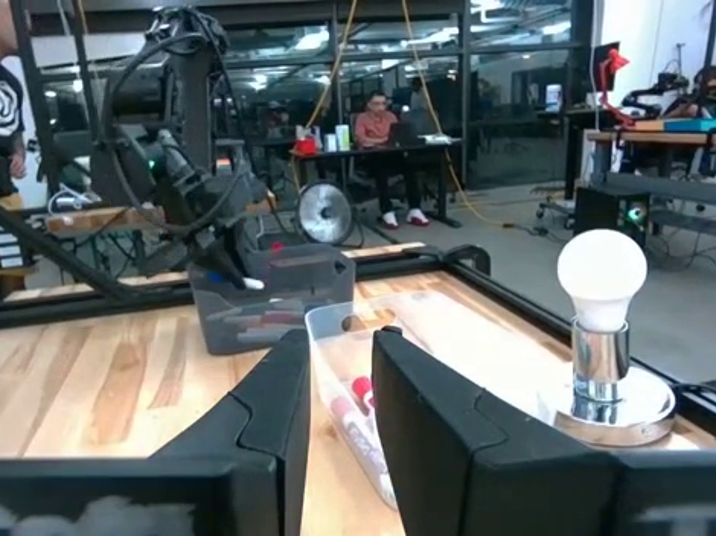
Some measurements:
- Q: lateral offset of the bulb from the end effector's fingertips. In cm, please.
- right 20.6 centimeters
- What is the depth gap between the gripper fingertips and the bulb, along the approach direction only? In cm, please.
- 24.2 centimeters
